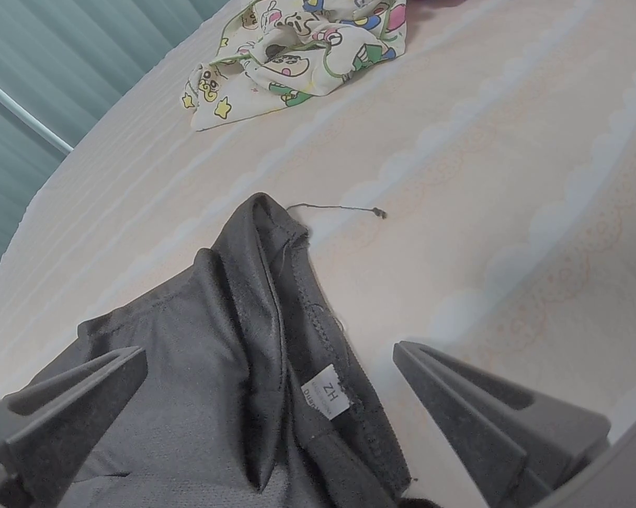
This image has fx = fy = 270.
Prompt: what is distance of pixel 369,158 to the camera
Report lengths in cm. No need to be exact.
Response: About 16 centimetres.

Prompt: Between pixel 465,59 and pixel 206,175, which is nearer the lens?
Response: Pixel 465,59 is closer to the camera.

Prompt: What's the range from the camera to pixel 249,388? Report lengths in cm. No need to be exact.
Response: 11 centimetres.

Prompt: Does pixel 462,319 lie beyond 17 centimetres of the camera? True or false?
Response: false

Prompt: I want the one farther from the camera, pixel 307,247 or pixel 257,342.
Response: pixel 307,247

